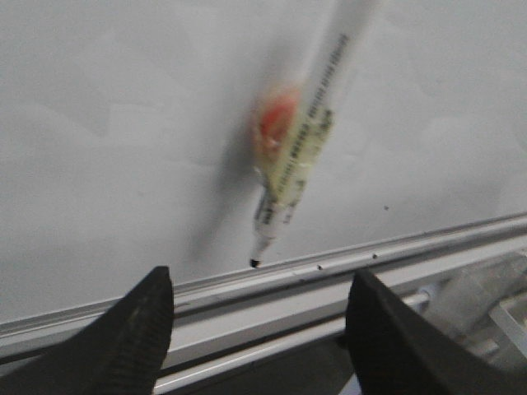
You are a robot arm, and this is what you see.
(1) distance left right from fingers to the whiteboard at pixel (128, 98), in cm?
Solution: 4.9 cm to the left.
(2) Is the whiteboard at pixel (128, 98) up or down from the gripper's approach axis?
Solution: Up.
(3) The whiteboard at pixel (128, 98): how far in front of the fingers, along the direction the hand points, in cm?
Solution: 5.7 cm.
